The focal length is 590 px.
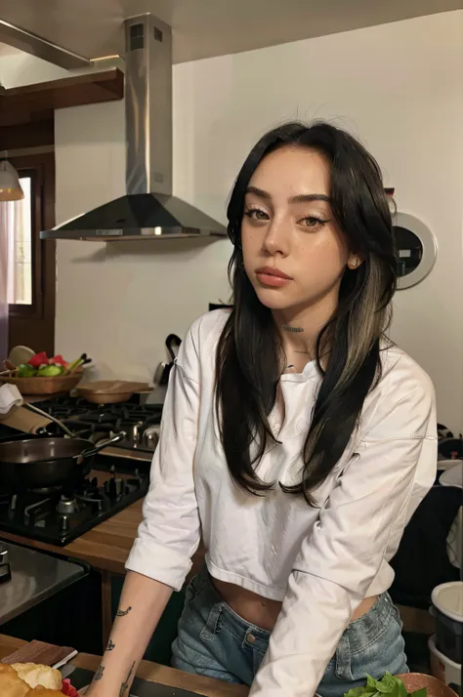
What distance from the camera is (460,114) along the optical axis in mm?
1953

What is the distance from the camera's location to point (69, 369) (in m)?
2.45

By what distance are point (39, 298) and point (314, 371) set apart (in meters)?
2.66

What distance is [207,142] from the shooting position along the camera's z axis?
7.77 feet

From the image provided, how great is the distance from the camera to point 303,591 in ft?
2.32

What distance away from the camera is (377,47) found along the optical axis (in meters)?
2.06

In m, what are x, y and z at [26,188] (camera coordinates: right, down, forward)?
(-1.11, -0.87, 3.19)

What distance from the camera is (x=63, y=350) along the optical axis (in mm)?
2754

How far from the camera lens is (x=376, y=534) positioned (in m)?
0.74

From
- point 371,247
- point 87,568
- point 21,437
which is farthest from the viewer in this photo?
point 21,437

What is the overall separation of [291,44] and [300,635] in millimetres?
2118

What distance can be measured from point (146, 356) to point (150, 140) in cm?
89

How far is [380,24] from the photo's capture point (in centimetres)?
205

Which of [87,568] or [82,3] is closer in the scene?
[87,568]

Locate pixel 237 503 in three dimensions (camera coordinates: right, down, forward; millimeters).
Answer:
(9, 226, 857)

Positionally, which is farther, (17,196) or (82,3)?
(17,196)

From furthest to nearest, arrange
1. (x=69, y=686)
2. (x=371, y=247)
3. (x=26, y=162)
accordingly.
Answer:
(x=26, y=162) > (x=371, y=247) > (x=69, y=686)

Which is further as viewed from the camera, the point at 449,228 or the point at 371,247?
the point at 449,228

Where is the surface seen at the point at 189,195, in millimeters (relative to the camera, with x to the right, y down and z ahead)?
(-171, -628, 2418)

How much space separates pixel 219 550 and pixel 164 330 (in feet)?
5.59

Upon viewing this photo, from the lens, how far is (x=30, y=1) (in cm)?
195

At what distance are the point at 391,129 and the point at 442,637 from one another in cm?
159

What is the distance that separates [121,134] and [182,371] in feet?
6.24
